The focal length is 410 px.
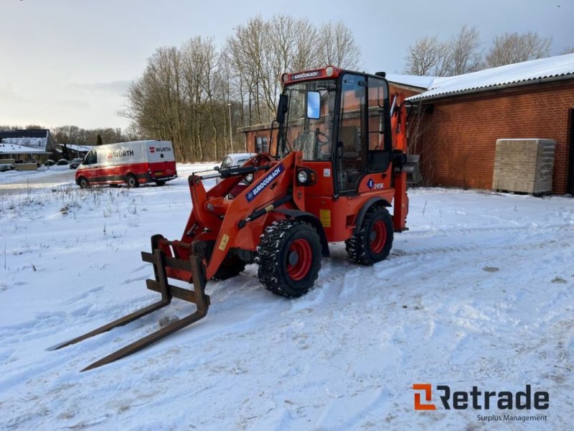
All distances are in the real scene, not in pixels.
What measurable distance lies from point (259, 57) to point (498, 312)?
40799 millimetres

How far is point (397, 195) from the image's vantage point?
6.81 metres

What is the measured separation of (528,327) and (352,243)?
98.5 inches

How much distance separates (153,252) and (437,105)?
13.8 meters

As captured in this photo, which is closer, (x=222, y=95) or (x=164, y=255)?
(x=164, y=255)

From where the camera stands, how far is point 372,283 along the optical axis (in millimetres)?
5215

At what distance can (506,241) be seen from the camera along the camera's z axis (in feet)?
23.5

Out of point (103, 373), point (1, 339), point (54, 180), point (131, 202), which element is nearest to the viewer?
point (103, 373)

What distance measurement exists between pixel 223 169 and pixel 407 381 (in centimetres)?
317

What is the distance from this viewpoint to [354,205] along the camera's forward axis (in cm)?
573

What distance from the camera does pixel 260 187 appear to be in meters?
4.69

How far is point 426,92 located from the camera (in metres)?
16.3

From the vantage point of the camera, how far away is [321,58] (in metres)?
38.7

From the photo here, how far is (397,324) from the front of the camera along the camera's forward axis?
13.0 feet

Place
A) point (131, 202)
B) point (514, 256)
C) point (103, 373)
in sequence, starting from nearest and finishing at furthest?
point (103, 373)
point (514, 256)
point (131, 202)

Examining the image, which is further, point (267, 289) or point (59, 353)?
point (267, 289)

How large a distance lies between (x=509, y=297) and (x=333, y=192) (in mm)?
2361

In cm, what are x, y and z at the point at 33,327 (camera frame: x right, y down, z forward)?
(-260, 114, 419)

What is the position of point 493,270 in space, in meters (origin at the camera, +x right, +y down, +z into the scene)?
(2.82, 0.75, 5.58)

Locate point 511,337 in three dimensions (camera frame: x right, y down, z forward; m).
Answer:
(1.97, 1.08, 3.60)

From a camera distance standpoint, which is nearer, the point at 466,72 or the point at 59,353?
the point at 59,353

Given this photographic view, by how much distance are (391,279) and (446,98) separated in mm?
11811

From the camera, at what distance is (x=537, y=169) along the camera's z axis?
39.0 feet
